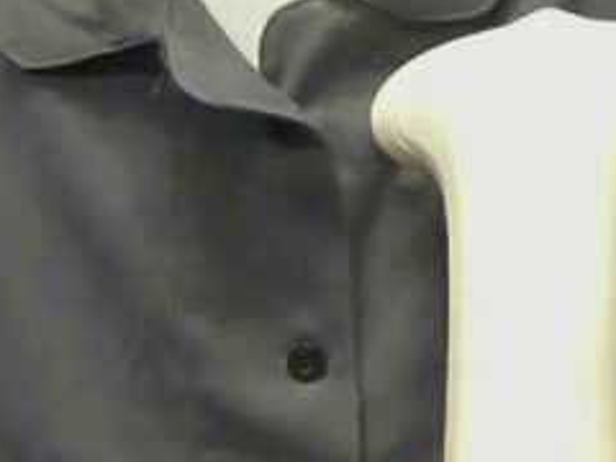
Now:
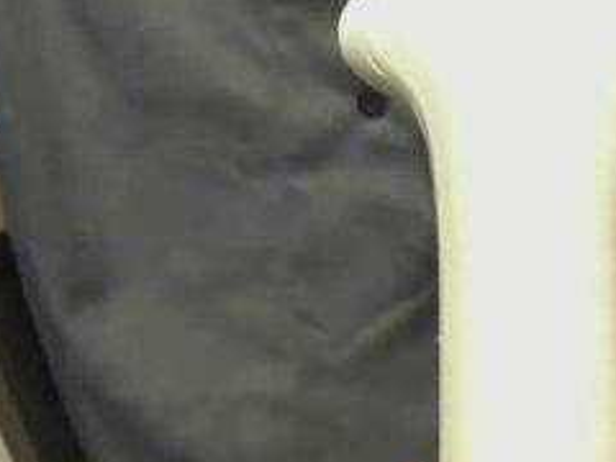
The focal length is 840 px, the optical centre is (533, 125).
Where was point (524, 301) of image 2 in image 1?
moved
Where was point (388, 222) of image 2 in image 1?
out of view
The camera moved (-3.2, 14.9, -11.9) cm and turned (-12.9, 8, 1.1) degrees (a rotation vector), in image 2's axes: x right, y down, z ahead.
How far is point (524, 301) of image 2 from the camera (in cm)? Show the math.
In image 1: it moved, so can't triangulate
Estimated depth ~ 13.7 cm
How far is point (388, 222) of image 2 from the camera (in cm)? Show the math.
In image 1: out of view, so can't triangulate
Estimated depth ~ 41.4 cm
